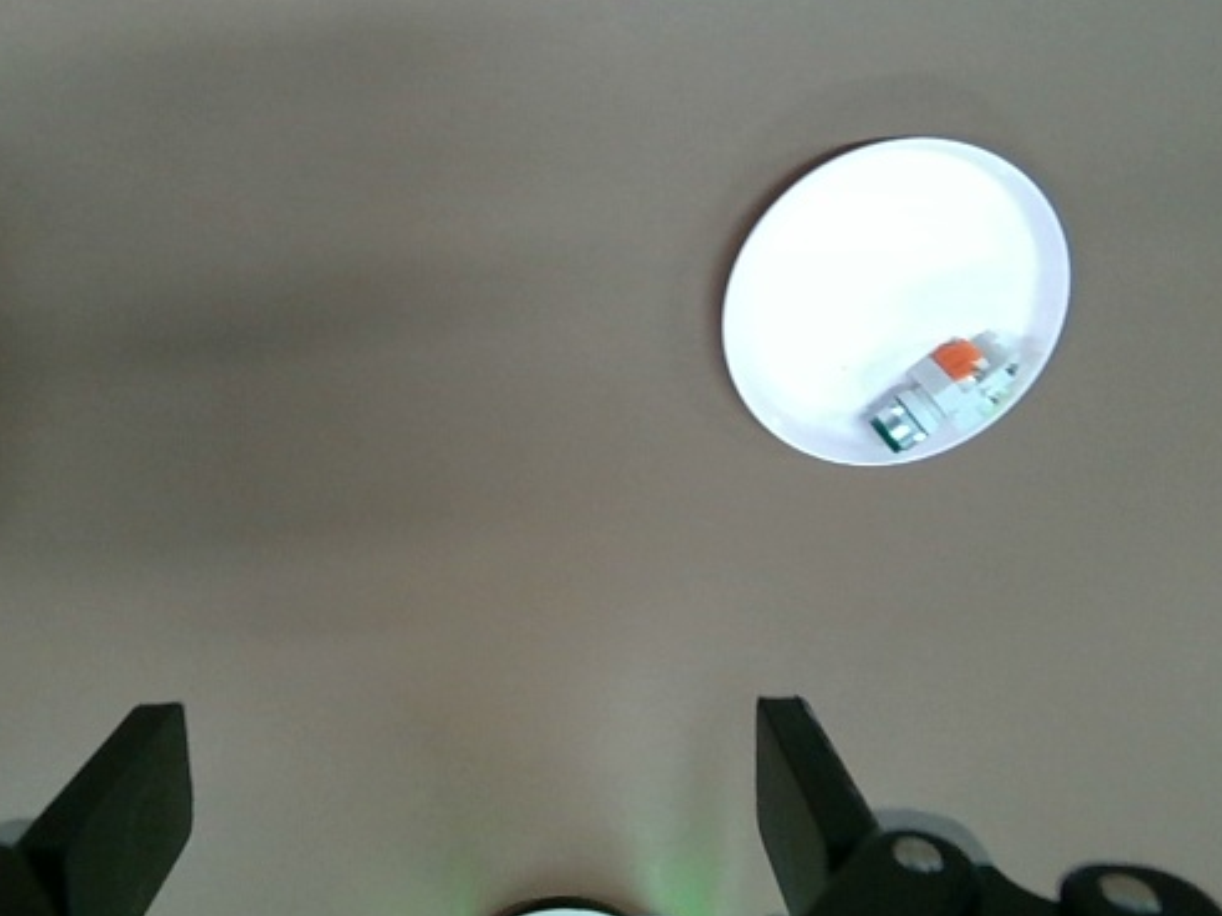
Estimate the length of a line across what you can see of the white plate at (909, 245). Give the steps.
Real span: about 18.8 cm
Opposite edges: (734, 382), (1057, 221)
Span in pixels = sqrt((1057 - 734)^2 + (382 - 221)^2) = 361 px
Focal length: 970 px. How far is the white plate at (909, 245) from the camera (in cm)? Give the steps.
Depth = focal length * real span / span in pixels = 970 * 18.8 / 361 = 50.5 cm
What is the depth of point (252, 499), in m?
0.564
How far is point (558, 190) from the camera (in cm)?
49.9
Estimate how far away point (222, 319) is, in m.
0.520
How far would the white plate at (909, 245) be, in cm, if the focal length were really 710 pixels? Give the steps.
Depth = focal length * real span / span in pixels = 710 * 18.8 / 361 = 37.0 cm
